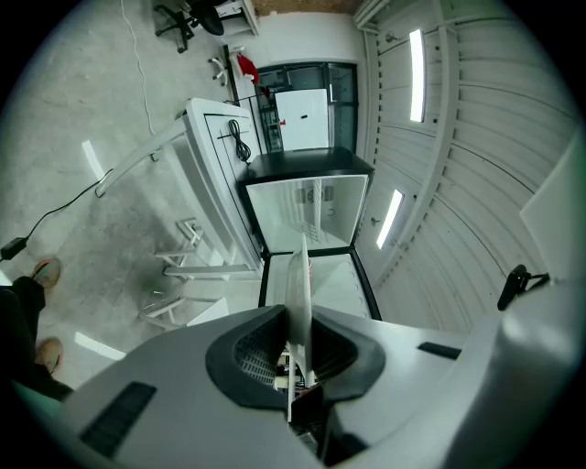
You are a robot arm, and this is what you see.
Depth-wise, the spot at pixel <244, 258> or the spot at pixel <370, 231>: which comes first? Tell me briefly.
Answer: The spot at pixel <244, 258>, it seems.
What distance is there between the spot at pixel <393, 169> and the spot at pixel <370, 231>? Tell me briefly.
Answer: They're about 169.9 cm apart.
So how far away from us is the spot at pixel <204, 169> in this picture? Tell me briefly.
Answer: The camera is 35.1 cm from the spot at pixel <204, 169>.
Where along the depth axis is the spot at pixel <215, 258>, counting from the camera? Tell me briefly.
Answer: Looks like 81.8 cm.
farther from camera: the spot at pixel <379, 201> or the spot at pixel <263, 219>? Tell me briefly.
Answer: That would be the spot at pixel <379, 201>.
